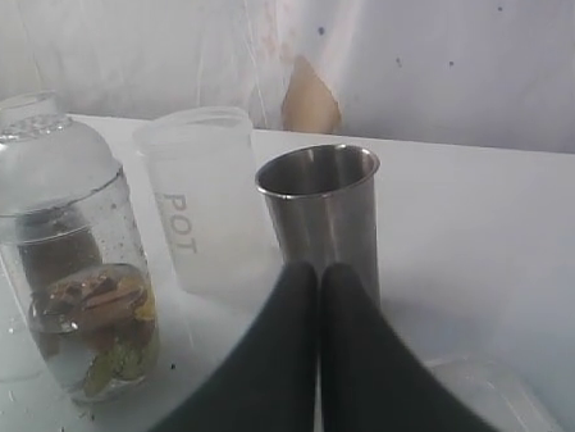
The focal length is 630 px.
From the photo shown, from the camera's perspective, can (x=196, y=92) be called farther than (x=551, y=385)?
Yes

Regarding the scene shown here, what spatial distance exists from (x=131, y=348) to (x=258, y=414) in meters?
0.39

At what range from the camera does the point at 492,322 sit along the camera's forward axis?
0.46 metres

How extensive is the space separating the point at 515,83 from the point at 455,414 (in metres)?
0.78

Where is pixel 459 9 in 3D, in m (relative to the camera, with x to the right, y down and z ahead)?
(0.217, -0.260, 0.773)

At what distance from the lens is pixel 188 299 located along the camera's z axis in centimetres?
55.4

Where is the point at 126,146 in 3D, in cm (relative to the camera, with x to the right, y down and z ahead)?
(-25.4, -11.0, 100.0)

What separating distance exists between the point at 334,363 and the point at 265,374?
0.045ft

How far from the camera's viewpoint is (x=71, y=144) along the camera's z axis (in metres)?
0.38

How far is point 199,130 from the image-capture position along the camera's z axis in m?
0.55

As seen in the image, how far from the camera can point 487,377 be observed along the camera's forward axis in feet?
1.33

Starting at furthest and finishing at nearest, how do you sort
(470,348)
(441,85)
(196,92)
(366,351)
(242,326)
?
(196,92) → (441,85) → (242,326) → (470,348) → (366,351)

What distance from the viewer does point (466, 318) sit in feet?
1.53

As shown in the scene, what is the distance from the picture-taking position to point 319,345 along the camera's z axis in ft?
0.33

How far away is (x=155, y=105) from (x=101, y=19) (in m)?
0.17

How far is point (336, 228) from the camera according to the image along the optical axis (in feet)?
1.38

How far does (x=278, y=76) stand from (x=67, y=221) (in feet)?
2.05

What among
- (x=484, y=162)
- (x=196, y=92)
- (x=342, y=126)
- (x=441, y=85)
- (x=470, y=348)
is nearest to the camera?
(x=470, y=348)

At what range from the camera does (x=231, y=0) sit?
94.3 centimetres

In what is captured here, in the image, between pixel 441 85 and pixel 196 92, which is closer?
pixel 441 85

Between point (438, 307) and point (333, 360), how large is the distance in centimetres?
41.1

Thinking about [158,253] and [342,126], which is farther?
[342,126]

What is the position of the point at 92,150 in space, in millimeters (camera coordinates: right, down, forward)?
(-120, -40, 392)
